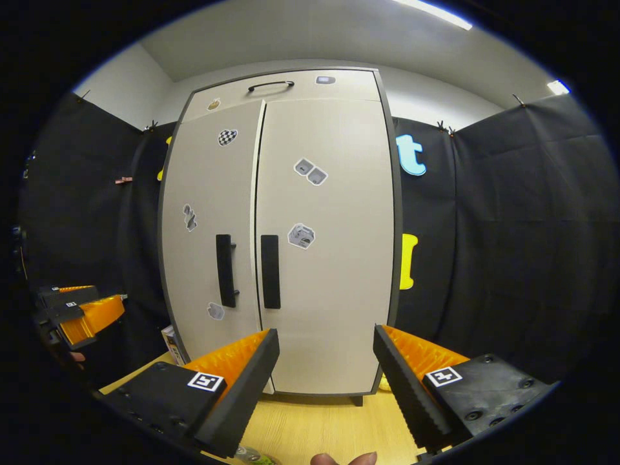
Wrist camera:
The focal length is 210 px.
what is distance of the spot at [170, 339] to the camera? About 58.9 centimeters.
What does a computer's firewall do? Filters network traffic
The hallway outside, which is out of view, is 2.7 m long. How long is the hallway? The hallway is 2.7 m long.
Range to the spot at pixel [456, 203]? About 99.0 centimeters.
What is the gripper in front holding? The gripper is open and isn't holding anything.
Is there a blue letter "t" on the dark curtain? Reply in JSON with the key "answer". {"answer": "yes"}
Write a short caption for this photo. A wrist-camera view of an open gripper facing a pale two-door cabinet with stickers on it.
